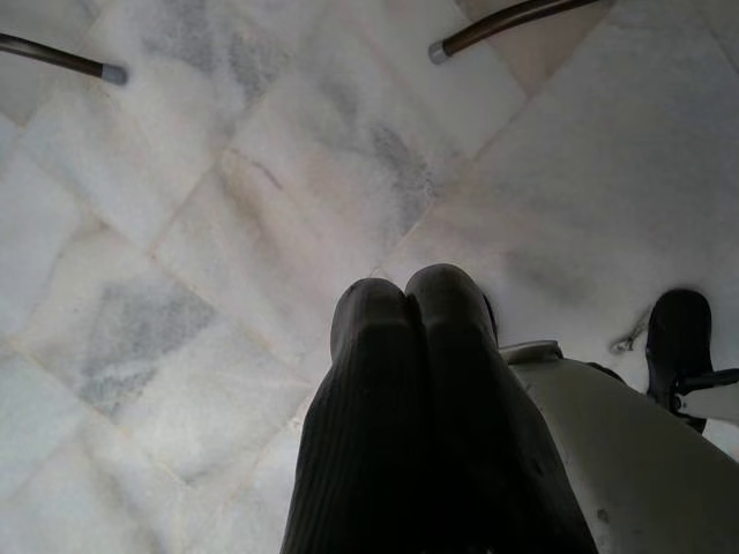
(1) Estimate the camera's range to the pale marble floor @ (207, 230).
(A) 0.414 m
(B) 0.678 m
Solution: B
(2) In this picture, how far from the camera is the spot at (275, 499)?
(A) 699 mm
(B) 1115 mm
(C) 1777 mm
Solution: A
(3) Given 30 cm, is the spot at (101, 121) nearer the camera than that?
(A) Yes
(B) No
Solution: B
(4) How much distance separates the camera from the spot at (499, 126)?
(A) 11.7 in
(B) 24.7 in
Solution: B
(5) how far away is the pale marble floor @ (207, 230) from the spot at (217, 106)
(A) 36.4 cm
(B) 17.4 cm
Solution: B
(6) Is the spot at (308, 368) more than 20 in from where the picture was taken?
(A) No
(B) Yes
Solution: B
